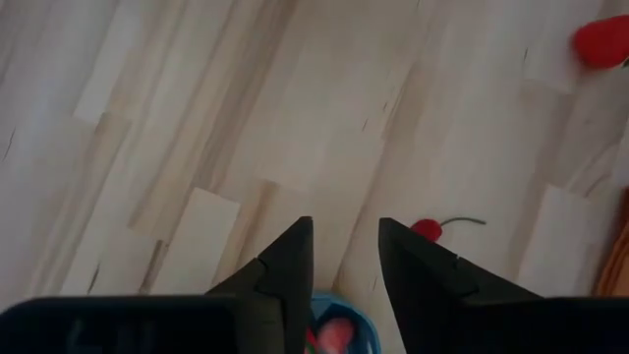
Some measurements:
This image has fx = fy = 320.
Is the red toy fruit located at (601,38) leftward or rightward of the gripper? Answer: right
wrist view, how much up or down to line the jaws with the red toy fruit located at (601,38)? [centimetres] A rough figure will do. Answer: up by 8
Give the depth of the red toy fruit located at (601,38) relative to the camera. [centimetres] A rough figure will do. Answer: 25
